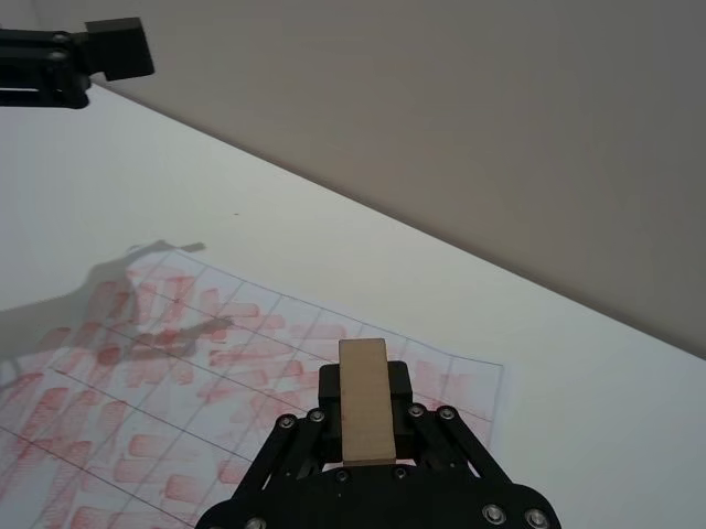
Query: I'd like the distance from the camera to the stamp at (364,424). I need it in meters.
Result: 0.137 m
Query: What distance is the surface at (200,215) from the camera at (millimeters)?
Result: 365 mm
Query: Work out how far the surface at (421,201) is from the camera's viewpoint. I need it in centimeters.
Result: 37.7 cm
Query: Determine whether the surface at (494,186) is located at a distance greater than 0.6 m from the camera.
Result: no
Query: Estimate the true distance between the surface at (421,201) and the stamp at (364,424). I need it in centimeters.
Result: 26.7 cm
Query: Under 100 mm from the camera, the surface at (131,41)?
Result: no
